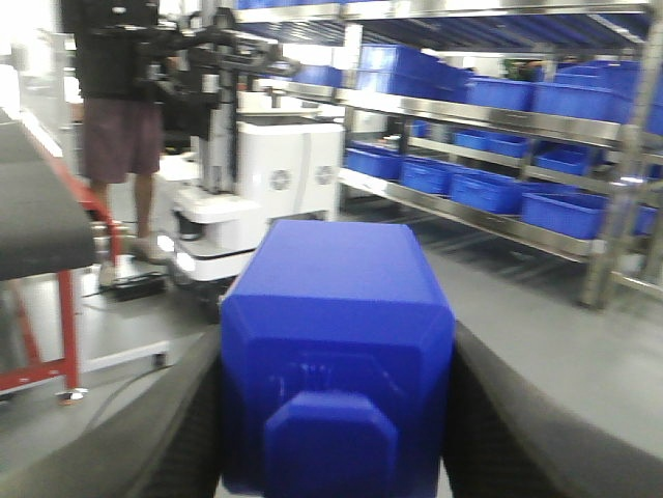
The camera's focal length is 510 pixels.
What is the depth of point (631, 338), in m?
2.318
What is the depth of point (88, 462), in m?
0.067
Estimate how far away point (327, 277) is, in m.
0.104
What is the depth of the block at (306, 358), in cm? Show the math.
Physical size ≈ 4.3 cm
Endpoints: (222, 358), (451, 358)
Size in the image = 451 - 222 = 229 px
Depth = focal length * physical size / size in the image = 510 * 4.3 / 229 = 9.6 cm
